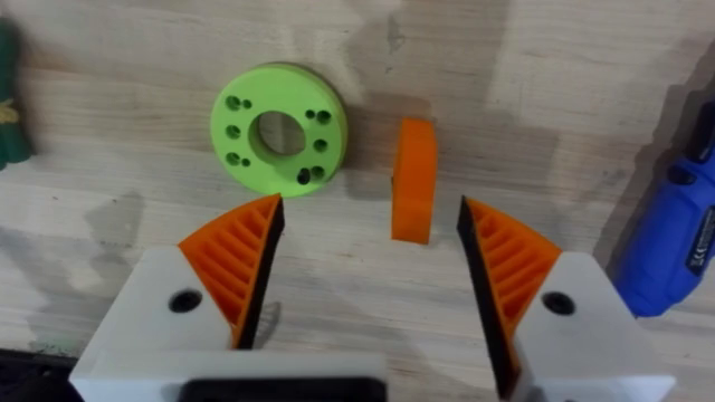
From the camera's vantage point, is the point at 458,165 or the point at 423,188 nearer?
the point at 423,188

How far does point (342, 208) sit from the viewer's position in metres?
0.308

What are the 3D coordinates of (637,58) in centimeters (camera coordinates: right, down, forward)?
(16.7, -8.3, 24.7)

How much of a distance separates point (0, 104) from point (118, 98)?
72mm

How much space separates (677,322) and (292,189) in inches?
13.15

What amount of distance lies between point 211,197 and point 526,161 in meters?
0.230

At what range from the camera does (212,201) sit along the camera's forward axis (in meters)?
0.311

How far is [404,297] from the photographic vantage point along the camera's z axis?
1.130 feet

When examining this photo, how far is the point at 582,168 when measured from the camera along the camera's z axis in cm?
28.1

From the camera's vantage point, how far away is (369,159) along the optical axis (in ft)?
0.944

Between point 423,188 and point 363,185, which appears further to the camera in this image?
point 363,185

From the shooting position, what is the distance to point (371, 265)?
1.085ft

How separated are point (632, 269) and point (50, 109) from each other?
0.417 m

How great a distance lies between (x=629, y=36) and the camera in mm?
242

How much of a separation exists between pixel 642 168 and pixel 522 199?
81mm

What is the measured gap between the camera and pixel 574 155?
278mm

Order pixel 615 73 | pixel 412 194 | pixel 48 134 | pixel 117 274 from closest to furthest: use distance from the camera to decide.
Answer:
pixel 412 194
pixel 615 73
pixel 48 134
pixel 117 274

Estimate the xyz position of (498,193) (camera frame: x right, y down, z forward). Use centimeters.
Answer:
(9.8, -0.1, 29.4)

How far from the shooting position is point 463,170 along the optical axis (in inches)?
11.31

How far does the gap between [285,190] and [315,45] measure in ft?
0.316

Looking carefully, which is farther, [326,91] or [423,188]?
[326,91]

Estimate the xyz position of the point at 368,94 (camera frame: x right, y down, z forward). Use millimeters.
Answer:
(4, -66, 266)

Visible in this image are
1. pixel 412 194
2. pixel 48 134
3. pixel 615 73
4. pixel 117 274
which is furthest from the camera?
pixel 117 274
